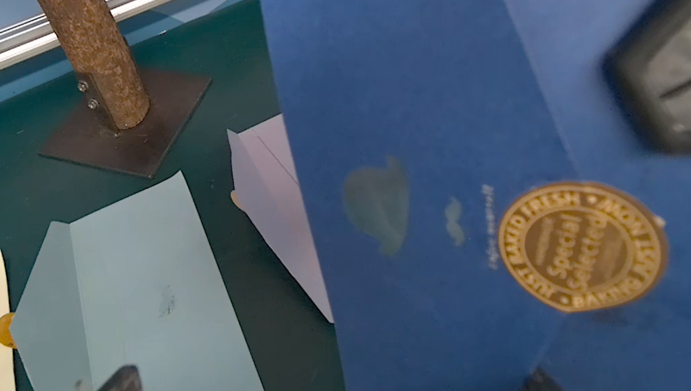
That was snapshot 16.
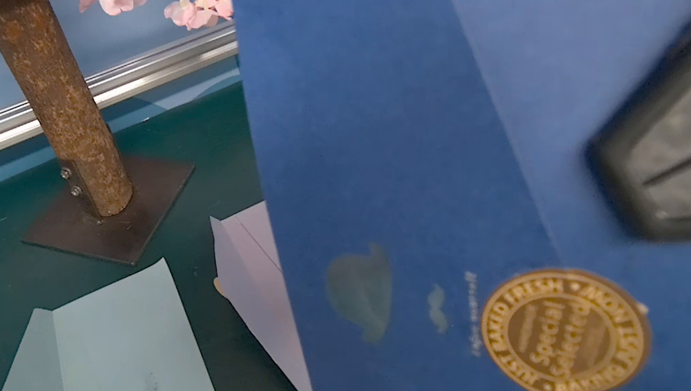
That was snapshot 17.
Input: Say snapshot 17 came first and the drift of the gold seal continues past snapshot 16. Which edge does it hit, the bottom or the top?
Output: the top
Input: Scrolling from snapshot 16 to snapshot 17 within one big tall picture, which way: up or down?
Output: up
